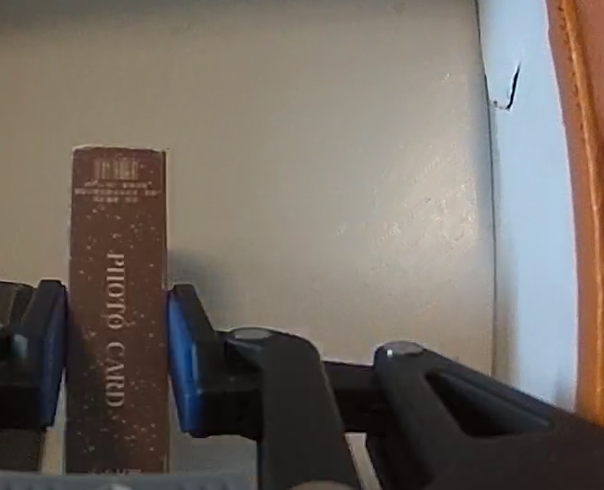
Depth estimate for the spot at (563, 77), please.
Roughly 123 millimetres from the viewpoint.
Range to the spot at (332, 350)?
Roughly 221 millimetres from the viewpoint.
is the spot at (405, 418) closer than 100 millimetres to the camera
yes
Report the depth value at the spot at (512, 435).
Approximately 80 millimetres.
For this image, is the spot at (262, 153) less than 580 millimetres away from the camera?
yes
